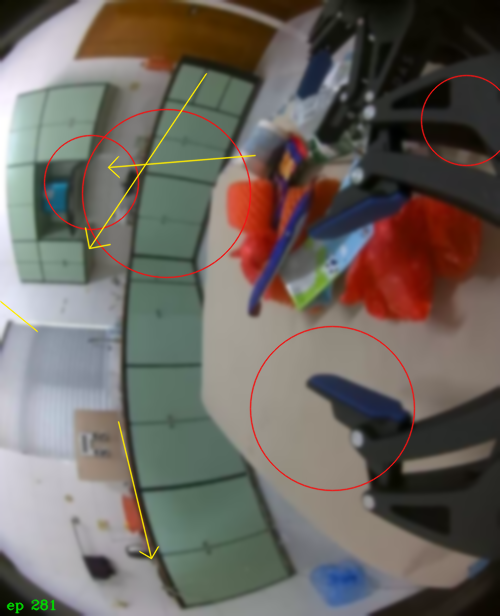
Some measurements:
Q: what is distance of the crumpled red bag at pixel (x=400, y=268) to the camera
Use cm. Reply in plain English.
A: About 10.7 cm from the camera.
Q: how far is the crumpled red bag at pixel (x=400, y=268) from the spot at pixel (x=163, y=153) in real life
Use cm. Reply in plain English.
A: About 226.8 cm.
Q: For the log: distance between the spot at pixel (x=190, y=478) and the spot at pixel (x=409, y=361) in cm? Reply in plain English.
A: They're about 148.7 cm apart.
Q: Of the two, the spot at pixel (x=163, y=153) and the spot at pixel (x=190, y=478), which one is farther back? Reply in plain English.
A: The spot at pixel (x=163, y=153), I'd say.
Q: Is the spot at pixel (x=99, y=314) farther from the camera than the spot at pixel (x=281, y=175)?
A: yes
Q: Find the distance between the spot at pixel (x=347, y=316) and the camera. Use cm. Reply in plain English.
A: Around 19.1 cm.
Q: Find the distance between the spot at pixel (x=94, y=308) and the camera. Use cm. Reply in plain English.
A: Maybe 229.8 cm.
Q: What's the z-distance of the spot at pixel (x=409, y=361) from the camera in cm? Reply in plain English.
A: I'd estimate 13.5 cm.
